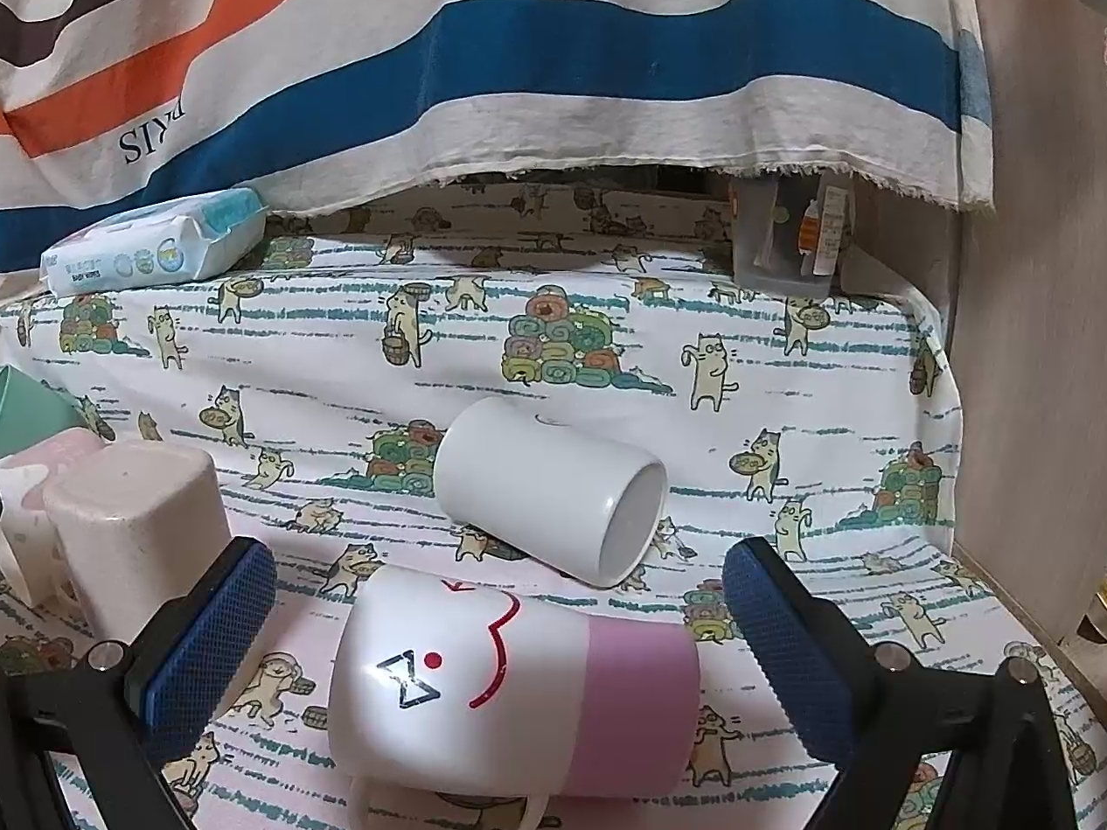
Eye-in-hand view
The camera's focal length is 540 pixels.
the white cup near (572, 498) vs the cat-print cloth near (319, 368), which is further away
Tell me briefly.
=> The more distant is the cat-print cloth.
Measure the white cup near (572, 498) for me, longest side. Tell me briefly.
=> About 13.0 cm, I think.
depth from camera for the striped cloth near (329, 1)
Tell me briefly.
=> Approximately 31.2 cm.
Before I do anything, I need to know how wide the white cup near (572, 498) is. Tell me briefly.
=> It measures about 7.3 cm.
